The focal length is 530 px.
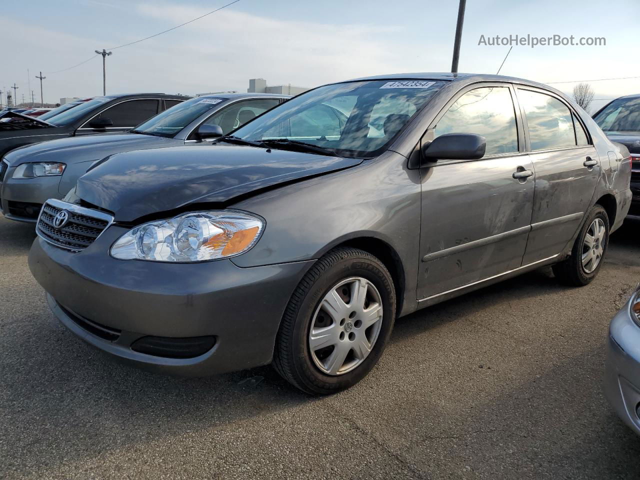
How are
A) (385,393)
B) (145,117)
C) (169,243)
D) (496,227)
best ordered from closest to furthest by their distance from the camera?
1. (169,243)
2. (385,393)
3. (496,227)
4. (145,117)

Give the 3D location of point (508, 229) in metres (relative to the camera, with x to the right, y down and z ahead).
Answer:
(1.20, -0.07, 3.35)

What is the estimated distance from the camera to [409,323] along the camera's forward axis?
140 inches

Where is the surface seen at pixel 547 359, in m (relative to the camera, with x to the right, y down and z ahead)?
(1.33, 0.70, 3.08)

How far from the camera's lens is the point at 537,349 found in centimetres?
320

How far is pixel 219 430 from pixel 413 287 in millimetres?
1256

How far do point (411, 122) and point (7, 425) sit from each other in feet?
7.94

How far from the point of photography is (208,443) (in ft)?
7.16

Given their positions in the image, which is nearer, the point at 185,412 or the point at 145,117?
the point at 185,412

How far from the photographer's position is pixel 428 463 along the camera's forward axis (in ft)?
6.93

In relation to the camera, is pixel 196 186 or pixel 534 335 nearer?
pixel 196 186

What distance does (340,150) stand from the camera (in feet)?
9.52

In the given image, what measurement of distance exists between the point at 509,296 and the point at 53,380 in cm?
322

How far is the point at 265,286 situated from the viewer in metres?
2.18

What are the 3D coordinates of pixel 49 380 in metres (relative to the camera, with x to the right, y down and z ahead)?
(-1.33, 0.69, 2.59)

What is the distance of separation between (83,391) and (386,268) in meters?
1.59

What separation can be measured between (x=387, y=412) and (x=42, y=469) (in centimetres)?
144

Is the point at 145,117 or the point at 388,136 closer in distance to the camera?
the point at 388,136

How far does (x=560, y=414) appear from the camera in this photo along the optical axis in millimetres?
2504

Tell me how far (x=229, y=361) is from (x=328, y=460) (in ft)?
1.87

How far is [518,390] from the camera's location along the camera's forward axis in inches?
107

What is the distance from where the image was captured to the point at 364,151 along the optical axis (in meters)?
2.83

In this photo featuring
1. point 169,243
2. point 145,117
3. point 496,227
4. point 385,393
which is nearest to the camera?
point 169,243
